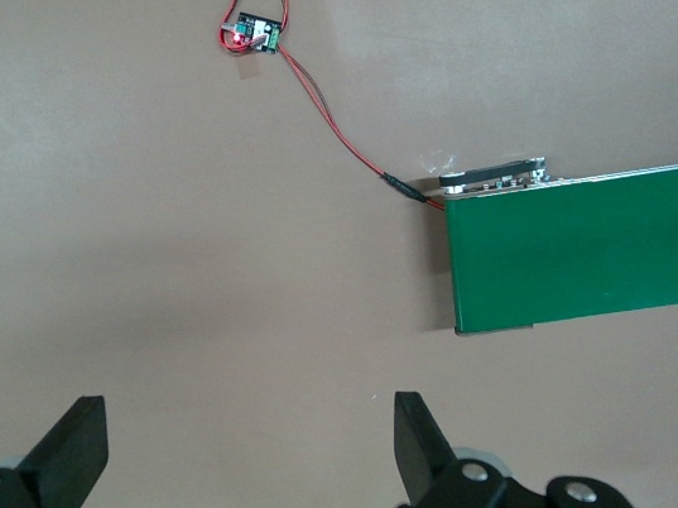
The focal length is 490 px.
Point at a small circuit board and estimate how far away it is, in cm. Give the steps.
Location: (250, 25)
Endpoints: (235, 27), (277, 39)
Span in pixels = √((277 − 235)² + (39 − 27)²) = 44 px
True span ≈ 4.9 cm
Distance = focal length × true span / span in pixels = 490 × 4.9 / 44 = 54.6 cm
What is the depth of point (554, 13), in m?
0.54
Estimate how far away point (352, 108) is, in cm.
56.5
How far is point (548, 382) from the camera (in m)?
0.62
